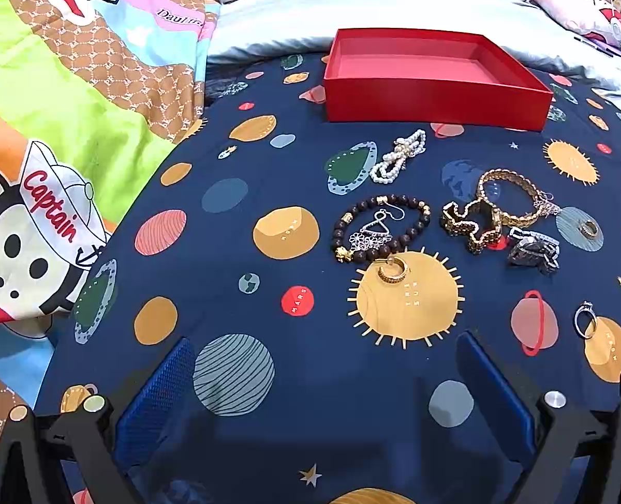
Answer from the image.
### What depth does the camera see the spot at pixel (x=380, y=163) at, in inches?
Looks like 10.0 inches.

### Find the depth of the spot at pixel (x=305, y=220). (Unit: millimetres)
Close to 227 millimetres.

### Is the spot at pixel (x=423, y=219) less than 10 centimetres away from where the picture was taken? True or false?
false

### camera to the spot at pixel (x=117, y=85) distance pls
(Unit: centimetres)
Close to 34.3 centimetres.

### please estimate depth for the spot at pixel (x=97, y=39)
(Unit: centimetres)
Roughly 32.3 centimetres from the viewpoint.

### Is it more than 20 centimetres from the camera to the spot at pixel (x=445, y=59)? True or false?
true

